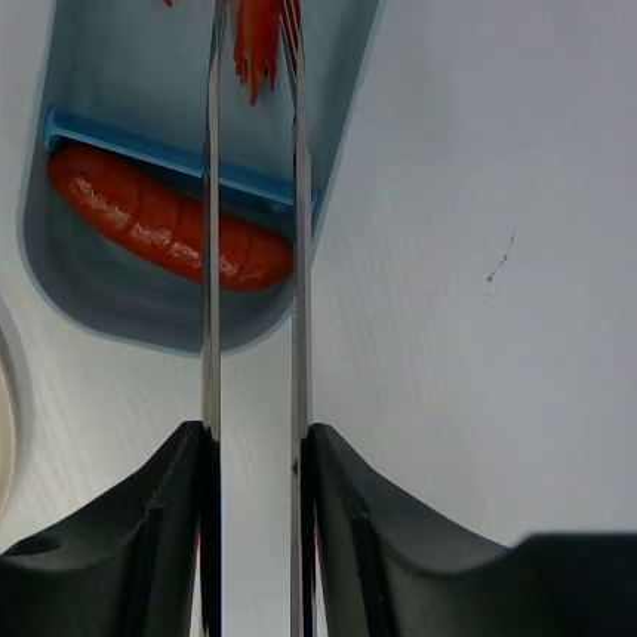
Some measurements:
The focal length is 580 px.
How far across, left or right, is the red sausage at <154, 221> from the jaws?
Left: 4 cm.
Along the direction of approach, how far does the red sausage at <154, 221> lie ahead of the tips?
9 cm.
